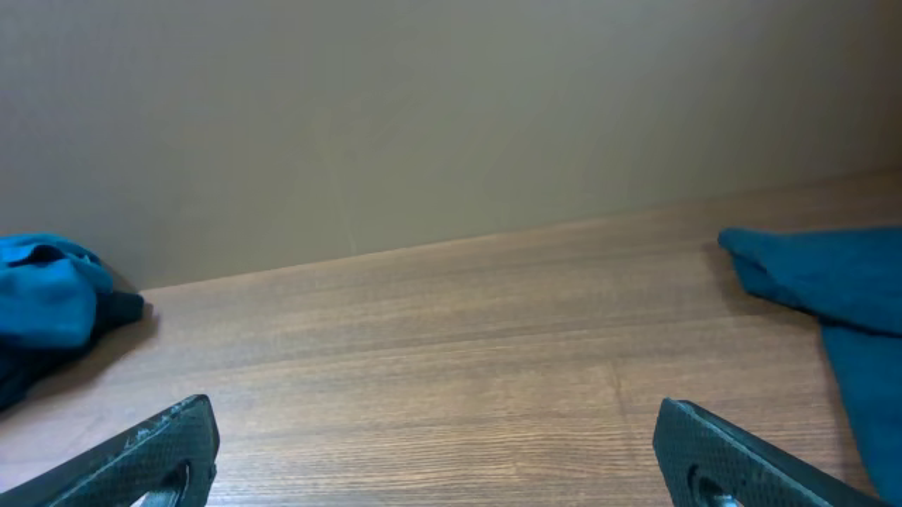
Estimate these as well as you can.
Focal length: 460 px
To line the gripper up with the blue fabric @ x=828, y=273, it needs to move 29.5 centimetres right.
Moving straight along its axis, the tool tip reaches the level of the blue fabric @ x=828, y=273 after 24.3 centimetres.
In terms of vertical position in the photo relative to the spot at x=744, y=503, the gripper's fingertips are further up.
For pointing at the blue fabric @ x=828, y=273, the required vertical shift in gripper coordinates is down.
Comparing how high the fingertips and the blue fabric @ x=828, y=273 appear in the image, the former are lower.
